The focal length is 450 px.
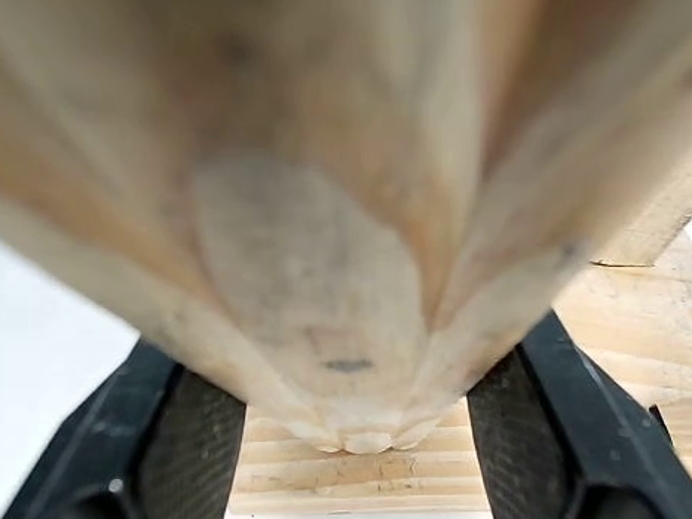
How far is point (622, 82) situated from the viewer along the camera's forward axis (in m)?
0.039

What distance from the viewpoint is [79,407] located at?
0.206 ft

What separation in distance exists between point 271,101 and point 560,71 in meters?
0.025

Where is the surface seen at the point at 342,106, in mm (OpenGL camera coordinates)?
(0, 14, -40)

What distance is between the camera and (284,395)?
0.075m

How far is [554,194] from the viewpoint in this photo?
0.049 meters

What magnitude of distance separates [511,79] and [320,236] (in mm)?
25

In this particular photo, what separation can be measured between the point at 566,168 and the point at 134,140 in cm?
4.2

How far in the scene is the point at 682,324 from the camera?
0.678ft

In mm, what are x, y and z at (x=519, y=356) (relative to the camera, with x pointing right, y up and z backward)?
(25, -14, -66)

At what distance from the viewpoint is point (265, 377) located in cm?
7.0

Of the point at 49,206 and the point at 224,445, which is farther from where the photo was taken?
the point at 224,445

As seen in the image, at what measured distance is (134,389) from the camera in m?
0.063

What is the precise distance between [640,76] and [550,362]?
4.0cm

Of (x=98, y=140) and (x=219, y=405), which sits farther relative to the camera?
(x=219, y=405)

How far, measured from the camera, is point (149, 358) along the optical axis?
66 millimetres

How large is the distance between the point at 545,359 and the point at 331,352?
0.031 m

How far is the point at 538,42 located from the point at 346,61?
0.052 ft

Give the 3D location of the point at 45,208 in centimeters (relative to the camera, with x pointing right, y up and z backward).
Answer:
(-3.1, 0.5, -4.6)

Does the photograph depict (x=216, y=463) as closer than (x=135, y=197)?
No

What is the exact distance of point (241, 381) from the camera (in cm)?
7.1
